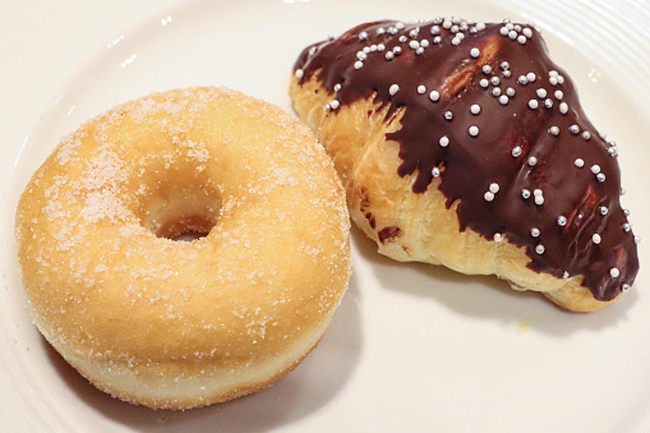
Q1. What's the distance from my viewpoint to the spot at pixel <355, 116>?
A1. 256 mm

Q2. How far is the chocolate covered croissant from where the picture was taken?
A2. 240 mm

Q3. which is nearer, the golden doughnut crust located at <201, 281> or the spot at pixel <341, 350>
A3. the golden doughnut crust located at <201, 281>

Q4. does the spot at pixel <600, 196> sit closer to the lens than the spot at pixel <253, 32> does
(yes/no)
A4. yes

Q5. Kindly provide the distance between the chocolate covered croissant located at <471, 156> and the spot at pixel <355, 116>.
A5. 36 mm

